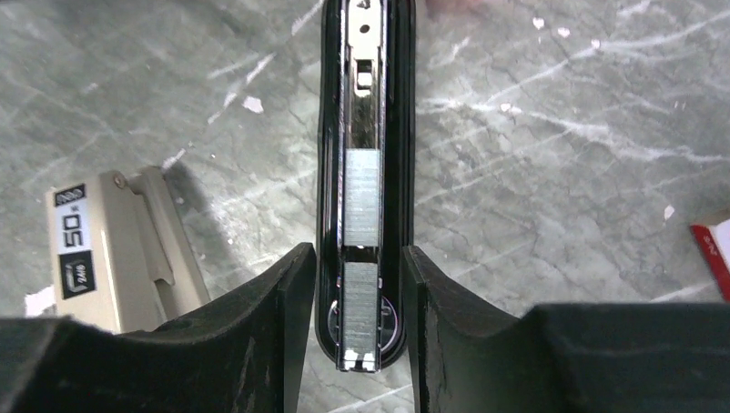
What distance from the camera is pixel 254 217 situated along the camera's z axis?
173mm

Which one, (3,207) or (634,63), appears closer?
(634,63)

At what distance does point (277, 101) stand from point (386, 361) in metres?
0.114

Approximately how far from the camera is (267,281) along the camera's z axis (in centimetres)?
10.6

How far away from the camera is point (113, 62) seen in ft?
0.569

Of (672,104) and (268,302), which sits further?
(672,104)

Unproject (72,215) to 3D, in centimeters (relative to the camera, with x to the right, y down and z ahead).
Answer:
(-10.5, 0.3, 14.2)

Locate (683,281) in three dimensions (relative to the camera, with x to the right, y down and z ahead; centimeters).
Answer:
(13.1, 3.1, 15.8)

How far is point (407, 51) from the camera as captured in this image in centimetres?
14.2

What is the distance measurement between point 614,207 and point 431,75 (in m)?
0.092

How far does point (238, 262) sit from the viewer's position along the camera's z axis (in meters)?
0.176

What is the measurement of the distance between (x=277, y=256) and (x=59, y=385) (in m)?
0.142

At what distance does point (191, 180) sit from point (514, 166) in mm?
139

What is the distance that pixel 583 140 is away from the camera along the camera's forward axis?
6.19 inches

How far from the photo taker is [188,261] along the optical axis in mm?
173

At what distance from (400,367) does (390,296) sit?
0.155 ft

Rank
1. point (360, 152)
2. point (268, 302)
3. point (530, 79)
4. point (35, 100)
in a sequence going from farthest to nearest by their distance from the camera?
1. point (35, 100)
2. point (530, 79)
3. point (360, 152)
4. point (268, 302)

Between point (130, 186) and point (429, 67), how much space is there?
0.134 metres

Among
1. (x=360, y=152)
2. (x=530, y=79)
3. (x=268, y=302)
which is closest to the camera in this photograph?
(x=268, y=302)

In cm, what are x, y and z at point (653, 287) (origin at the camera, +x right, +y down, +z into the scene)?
(12.0, 3.4, 16.0)

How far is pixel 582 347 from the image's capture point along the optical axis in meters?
0.032

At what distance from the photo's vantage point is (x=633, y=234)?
6.25 inches
